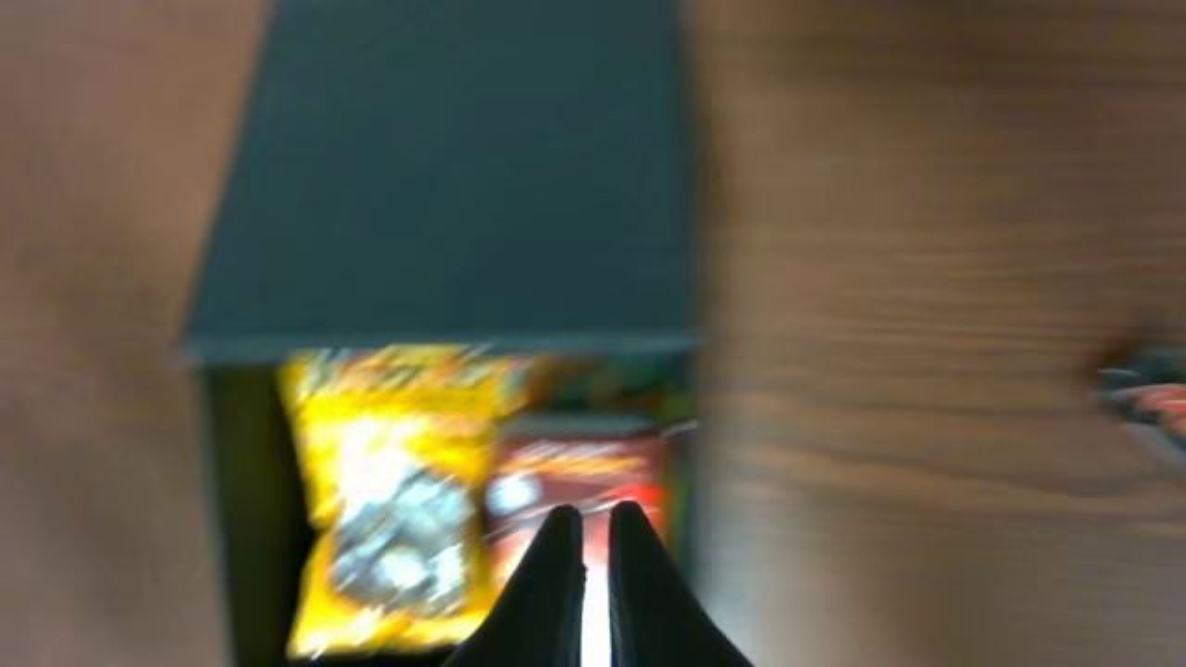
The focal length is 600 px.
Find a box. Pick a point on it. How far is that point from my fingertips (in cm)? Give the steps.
Where the fingertips would meet: at (586, 551), depth ~ 9.5 cm
Box: at (454, 210), depth ~ 23.8 cm
Forward = object depth - fingertip depth = 23.8 - 9.5 = 14.3 cm
Right of the fingertips ~ -5.2 cm
Down from the fingertips ~ -8.3 cm
Distance = sqrt(forward**2 + right**2 + down**2) = sqrt(14.3**2 + (-5.2)**2 + (-8.3)**2) = 17.3 cm
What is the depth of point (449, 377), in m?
0.27
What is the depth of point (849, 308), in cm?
27.3
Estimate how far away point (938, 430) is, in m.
0.27
